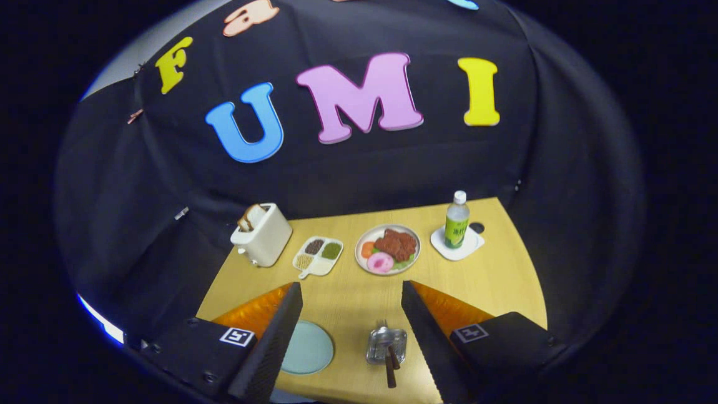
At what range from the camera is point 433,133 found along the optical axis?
0.661 metres

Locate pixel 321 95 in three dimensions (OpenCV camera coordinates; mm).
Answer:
(-121, -414, 594)

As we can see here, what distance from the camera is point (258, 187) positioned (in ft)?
2.831

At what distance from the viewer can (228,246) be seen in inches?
42.82

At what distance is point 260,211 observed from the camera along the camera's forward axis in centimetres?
70.9

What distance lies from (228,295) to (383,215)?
726 millimetres

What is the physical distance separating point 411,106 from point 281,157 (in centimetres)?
53.4

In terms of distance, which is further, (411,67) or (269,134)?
(269,134)

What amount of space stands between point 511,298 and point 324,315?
1.690 ft

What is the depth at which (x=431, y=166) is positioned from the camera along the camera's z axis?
29.34 inches

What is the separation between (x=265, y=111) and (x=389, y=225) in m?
0.662

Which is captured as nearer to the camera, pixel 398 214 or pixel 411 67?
pixel 411 67

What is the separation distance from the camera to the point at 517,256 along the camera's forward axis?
0.463m

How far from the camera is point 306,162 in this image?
0.770 metres

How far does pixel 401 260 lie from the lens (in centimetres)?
56.0

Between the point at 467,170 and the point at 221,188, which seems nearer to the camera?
the point at 467,170

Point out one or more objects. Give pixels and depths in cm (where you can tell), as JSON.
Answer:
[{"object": "wooden desk", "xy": [498, 280], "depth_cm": 42.6}, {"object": "pale blue plate", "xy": [306, 348], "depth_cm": 38.2}, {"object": "wire cutlery holder", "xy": [385, 344]}]

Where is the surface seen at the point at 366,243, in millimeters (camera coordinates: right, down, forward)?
(27, 162, 678)
